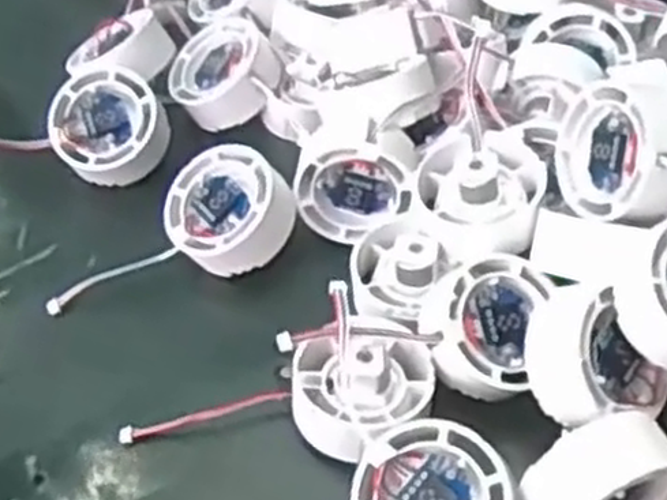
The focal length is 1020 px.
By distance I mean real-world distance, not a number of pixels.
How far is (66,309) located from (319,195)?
0.123 metres

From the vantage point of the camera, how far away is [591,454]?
0.334 m

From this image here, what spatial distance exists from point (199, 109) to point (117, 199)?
62 millimetres

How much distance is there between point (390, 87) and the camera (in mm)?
455

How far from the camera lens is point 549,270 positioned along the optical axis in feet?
1.338

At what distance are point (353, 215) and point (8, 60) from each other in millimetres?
245

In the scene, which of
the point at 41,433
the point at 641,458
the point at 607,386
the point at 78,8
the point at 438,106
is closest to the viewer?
the point at 641,458

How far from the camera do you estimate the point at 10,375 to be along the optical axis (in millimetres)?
417

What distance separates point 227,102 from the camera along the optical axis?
51.4 cm

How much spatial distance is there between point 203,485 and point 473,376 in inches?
4.39

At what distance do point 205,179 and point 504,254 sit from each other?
0.139m

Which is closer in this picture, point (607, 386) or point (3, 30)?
point (607, 386)

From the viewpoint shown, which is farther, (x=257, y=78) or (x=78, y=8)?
(x=78, y=8)

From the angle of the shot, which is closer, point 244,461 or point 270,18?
point 244,461

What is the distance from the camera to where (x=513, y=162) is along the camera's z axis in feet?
1.439

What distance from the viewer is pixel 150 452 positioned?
0.400m

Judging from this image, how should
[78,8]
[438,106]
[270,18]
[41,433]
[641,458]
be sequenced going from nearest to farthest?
[641,458]
[41,433]
[438,106]
[270,18]
[78,8]

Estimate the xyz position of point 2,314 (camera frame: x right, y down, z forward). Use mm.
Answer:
(-144, 28, 435)

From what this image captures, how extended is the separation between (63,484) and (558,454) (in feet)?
0.611

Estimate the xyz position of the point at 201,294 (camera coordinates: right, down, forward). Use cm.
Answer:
(-5.9, 2.0, 45.2)

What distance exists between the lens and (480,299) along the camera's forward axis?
39.8 cm

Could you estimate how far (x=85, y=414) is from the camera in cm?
41.5

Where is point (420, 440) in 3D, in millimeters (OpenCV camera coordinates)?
(30, 67, 355)
